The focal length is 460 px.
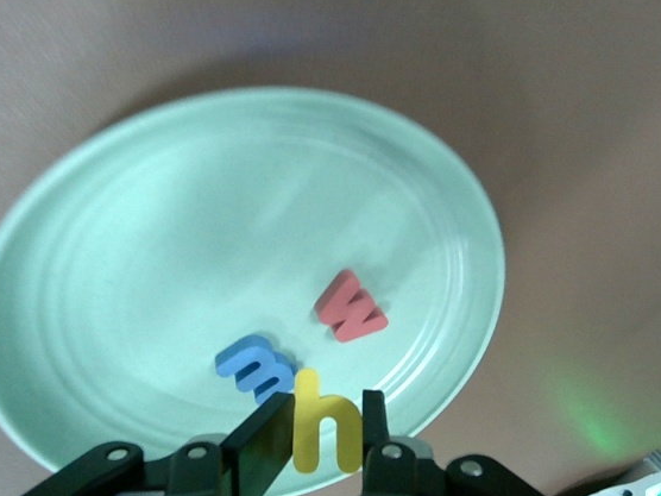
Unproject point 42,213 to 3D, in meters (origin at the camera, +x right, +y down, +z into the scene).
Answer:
(-0.086, -0.010, 0.141)

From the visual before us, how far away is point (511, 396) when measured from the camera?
0.287 m

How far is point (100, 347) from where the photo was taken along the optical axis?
188 millimetres

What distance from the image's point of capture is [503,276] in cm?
19.2

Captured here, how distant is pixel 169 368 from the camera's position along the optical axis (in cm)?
20.3

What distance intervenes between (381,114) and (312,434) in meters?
0.106

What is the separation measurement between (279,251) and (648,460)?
0.404 meters

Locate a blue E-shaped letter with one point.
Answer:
(253,366)

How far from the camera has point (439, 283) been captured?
211 millimetres

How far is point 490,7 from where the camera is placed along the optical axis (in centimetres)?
16.3

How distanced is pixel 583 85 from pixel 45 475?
0.977ft

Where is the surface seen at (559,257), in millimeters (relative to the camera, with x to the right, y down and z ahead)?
(120, 5, 235)

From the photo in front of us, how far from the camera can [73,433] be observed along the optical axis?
191 mm

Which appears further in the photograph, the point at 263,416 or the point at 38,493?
the point at 263,416

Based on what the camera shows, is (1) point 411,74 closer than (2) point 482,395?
Yes

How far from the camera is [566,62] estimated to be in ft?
0.595

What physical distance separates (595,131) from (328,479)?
21.2 cm
